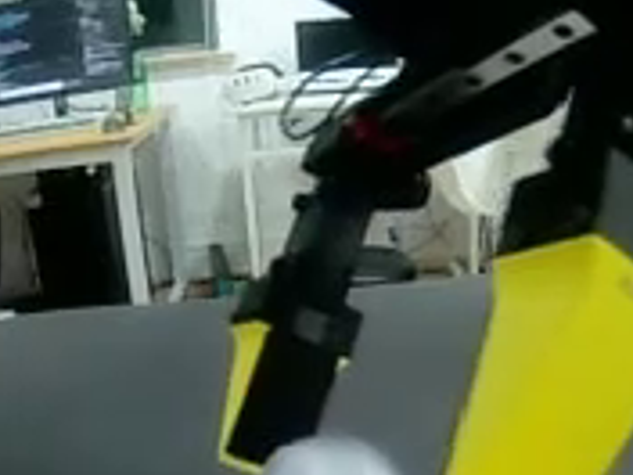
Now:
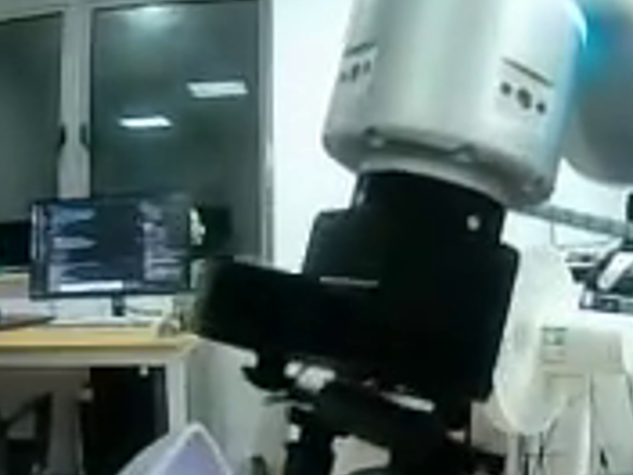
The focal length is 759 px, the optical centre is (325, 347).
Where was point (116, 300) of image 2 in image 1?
[58, 100]
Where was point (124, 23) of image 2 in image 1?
out of view
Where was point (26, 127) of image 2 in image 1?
out of view
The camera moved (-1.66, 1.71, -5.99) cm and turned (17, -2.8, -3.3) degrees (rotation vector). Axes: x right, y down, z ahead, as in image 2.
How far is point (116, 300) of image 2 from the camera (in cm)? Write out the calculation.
Same point in image 1: (58, 100)
Lens distortion: too large to triangulate
Depth by eye ≈ 243.9 cm
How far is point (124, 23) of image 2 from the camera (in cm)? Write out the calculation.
Same point in image 1: out of view, so can't triangulate
Depth by eye ≈ 287.1 cm
